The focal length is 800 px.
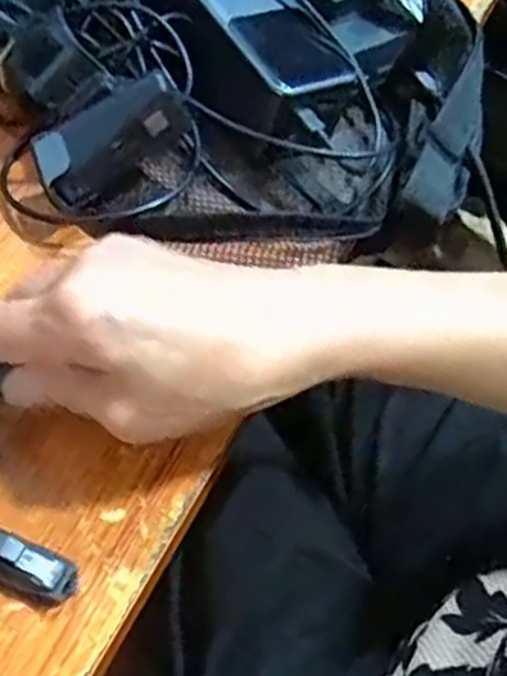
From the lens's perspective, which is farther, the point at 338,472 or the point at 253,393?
the point at 338,472

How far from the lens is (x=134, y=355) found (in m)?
0.277

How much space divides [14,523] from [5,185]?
0.593 feet

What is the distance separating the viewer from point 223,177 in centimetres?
42.4

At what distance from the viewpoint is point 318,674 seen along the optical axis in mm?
426

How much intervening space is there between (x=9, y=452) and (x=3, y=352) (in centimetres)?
6.5

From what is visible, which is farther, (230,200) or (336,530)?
(336,530)

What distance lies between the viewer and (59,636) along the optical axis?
30.9 cm

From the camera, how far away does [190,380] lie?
280 millimetres

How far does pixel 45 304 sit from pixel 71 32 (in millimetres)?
176

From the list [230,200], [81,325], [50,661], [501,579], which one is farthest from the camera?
[230,200]

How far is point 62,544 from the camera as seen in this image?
326 mm

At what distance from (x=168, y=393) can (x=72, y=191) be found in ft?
0.493

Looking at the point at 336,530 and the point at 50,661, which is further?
the point at 336,530

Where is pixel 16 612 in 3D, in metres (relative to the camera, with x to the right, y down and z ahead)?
(-0.094, 0.109, 0.312)

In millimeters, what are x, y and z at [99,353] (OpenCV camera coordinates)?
(-54, 5, 277)

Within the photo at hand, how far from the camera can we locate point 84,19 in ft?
1.313

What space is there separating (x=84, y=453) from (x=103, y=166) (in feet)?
0.452

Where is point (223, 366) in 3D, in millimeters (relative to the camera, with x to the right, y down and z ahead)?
(-11, 10, 285)

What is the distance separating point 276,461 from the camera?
1.636 ft

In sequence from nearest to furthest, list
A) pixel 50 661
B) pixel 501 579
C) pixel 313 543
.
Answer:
pixel 50 661 < pixel 501 579 < pixel 313 543

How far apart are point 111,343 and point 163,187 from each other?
0.541ft

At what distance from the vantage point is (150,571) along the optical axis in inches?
12.86
